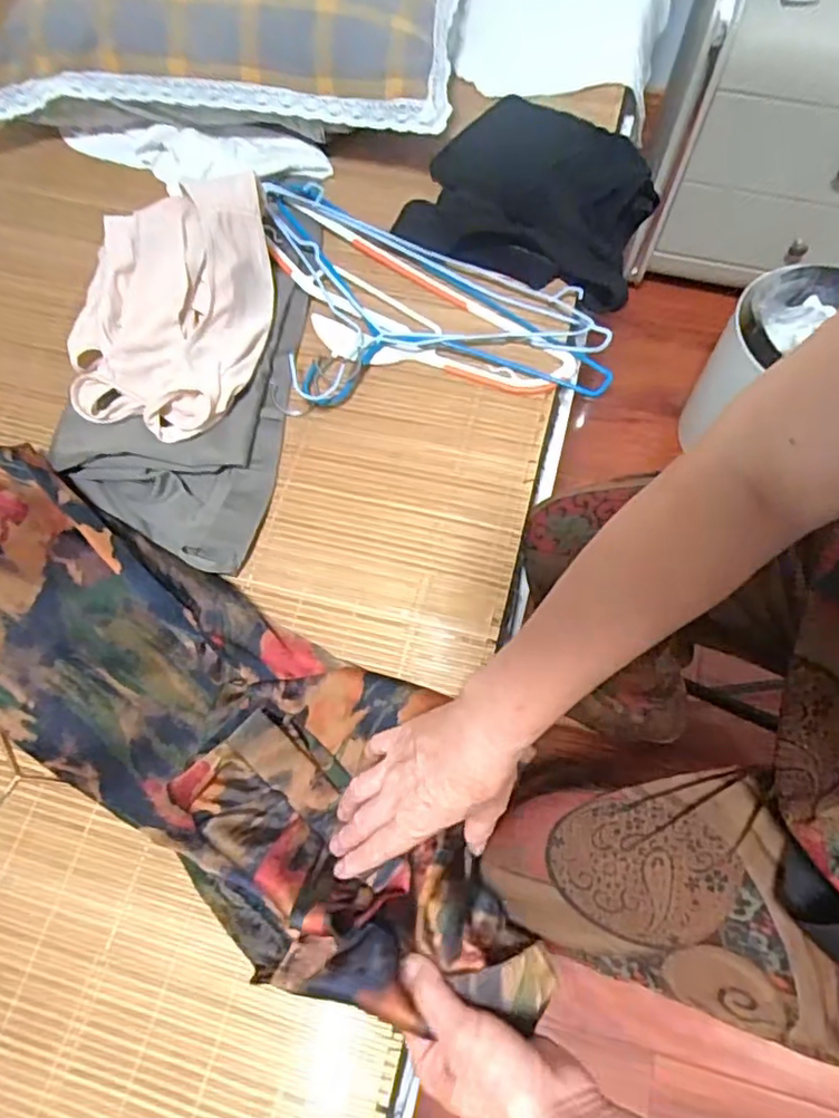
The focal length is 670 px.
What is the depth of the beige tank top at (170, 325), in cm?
62.5
